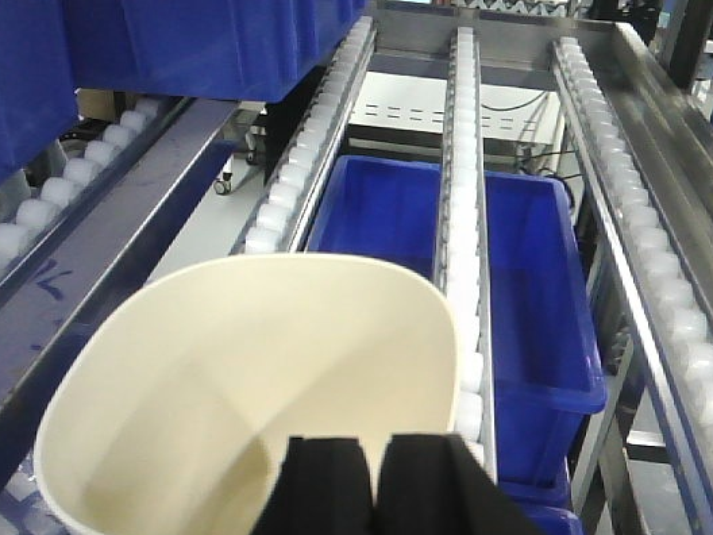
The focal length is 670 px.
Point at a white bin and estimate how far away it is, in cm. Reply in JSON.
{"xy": [254, 391], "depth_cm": 29.5}
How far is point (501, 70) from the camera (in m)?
0.966
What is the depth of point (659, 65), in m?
0.843
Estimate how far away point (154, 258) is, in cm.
46.1
